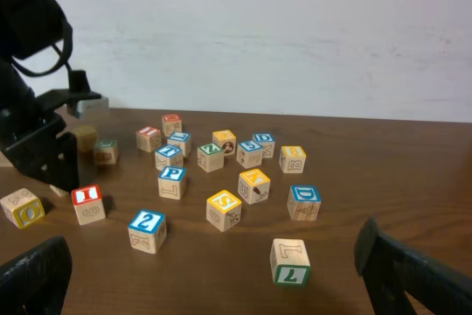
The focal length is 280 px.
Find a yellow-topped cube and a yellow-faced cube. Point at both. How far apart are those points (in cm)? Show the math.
Yellow-topped cube: pixel (293, 153), depth ≈ 40.6 cm
Yellow-faced cube: pixel (223, 204), depth ≈ 31.2 cm
Difference in the image plane ≈ 11.9 cm
Depth difference = 40.6 - 31.2 = 9.4 cm
Total distance = sqrt(difference in the image plane^2 + depth difference^2) = sqrt(11.9^2 + 9.4^2) = 15.2 cm
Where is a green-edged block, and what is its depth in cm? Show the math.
Location: (293, 274)
Opposite edges: (275, 274), (308, 276)
Size in the image = sqrt((308 - 275)^2 + (276 - 274)^2) = 33 px
Actual size ≈ 2.9 cm
Distance from the camera = focal length * actual size / size in the image = 280 * 2.9 / 33 = 24.6 cm
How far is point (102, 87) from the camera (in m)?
0.59
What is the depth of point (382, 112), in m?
0.58
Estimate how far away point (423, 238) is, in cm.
31.5
